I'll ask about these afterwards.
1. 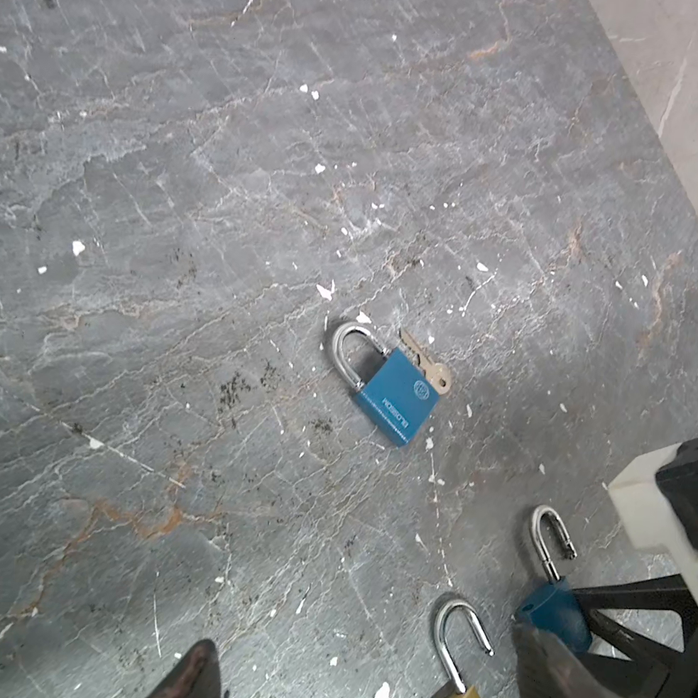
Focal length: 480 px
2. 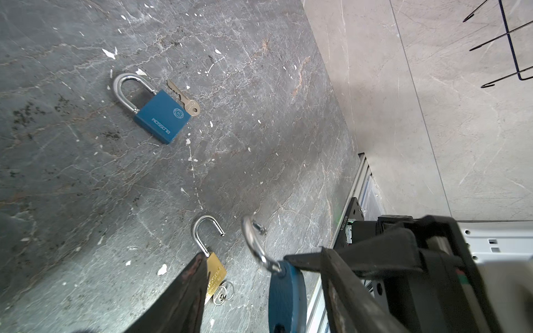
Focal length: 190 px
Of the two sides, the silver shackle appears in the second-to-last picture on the right.
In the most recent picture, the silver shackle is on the left.
